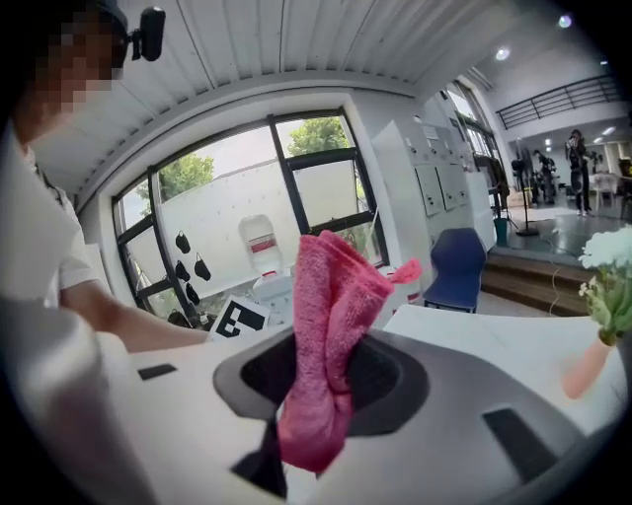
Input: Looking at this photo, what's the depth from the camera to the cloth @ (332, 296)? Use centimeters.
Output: about 8.9 cm
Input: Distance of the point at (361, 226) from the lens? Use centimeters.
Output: about 184.8 cm
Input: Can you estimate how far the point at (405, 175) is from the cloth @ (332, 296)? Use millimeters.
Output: about 1466 mm
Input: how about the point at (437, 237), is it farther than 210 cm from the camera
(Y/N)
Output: N
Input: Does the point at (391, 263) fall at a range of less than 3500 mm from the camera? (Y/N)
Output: Y
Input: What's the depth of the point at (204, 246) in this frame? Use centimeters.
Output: about 147.8 cm
